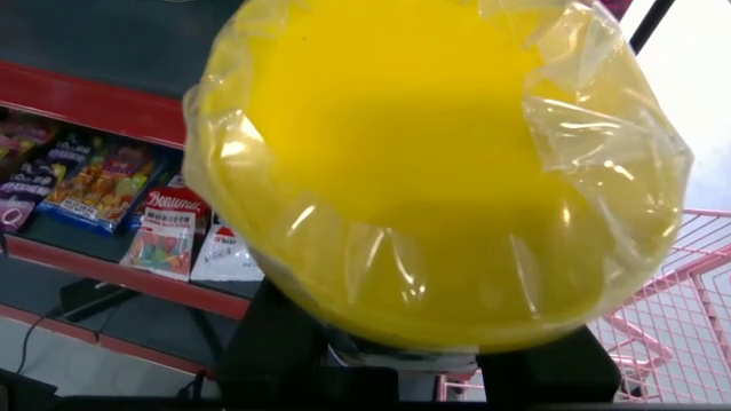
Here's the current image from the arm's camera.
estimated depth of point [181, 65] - 332 millimeters.
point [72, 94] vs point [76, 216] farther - Point [76, 216].
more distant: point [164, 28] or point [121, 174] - Point [121, 174].
